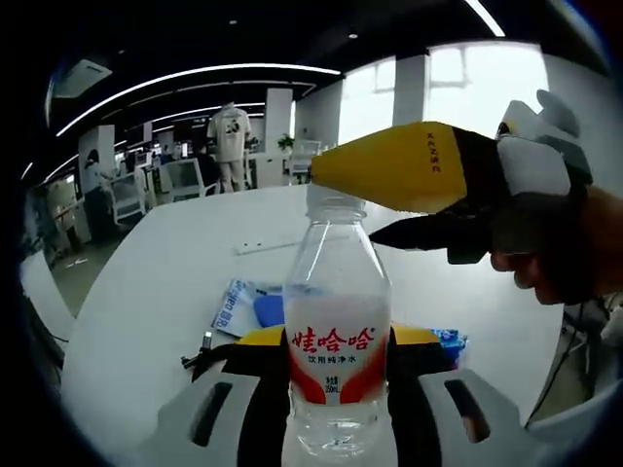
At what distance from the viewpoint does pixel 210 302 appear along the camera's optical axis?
0.294 meters

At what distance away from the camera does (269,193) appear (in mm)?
897

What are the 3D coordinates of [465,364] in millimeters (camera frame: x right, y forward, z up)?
(188, 204, -174)

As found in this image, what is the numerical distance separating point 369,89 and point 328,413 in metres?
4.223

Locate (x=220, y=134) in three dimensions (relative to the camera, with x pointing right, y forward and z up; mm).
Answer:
(-1345, 1985, 1271)

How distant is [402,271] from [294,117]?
6.195 m

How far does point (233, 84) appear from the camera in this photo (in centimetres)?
348.2

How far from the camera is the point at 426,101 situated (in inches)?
83.45

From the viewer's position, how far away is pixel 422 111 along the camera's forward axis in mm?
2207

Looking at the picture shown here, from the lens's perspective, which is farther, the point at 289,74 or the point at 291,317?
the point at 289,74

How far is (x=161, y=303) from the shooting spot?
0.867 ft

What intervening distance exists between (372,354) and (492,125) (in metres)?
2.587

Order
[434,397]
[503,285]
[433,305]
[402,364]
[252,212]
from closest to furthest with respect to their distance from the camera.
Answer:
[434,397] → [402,364] → [433,305] → [503,285] → [252,212]

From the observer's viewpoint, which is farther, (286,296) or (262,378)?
(286,296)

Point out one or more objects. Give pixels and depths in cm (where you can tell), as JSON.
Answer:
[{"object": "white table", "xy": [156, 292]}, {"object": "thin white strip", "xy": [265, 245], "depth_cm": 47.4}, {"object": "clear water bottle", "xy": [336, 341]}]

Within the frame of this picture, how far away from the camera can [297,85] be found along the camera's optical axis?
4.322 meters

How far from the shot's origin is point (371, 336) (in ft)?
0.265

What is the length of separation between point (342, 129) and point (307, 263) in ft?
15.127
